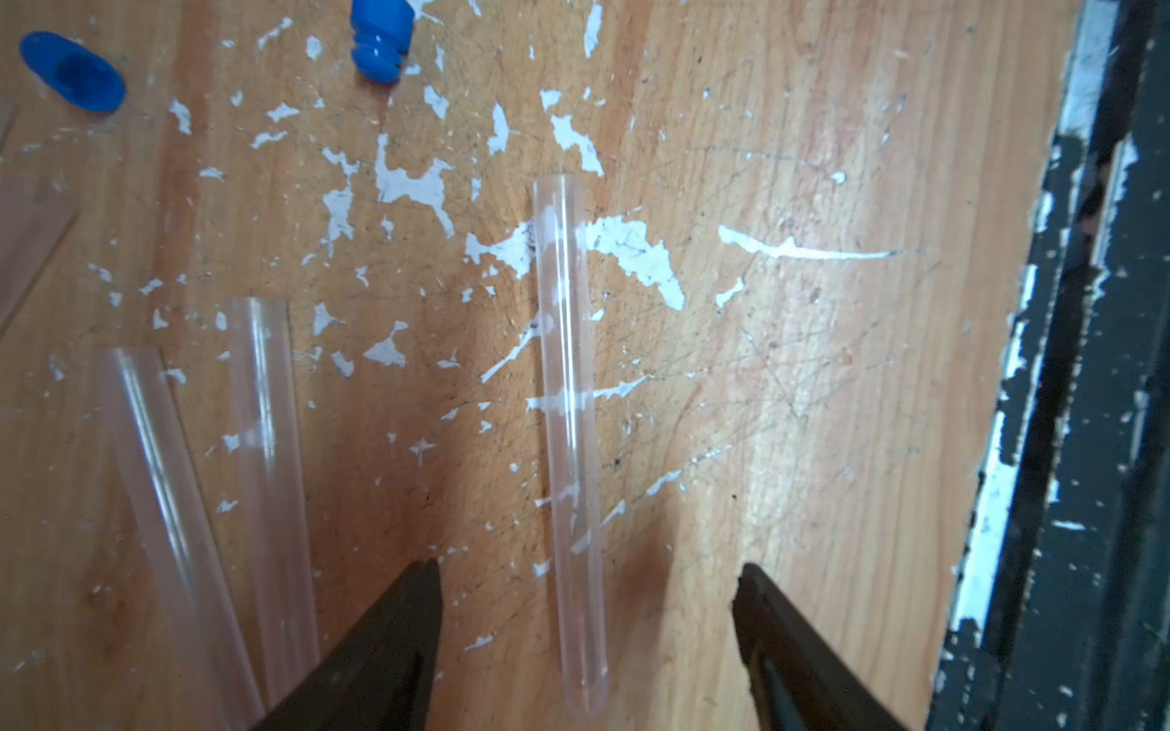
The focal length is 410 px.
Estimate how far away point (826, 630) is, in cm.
12.7
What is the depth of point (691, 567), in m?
0.129
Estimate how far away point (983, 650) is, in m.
0.124
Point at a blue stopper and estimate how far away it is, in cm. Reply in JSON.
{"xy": [396, 26], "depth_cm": 12.0}
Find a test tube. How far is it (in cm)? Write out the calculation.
Position in the image: (558, 191)
Edges: (547, 447), (596, 444)
Size in pixels = √((596 − 547)² + (447 − 444)²) = 49 px
Real size ≈ 1.5 cm
Depth = focal length × real size / size in pixels = 410 × 1.5 / 49 = 12.6 cm
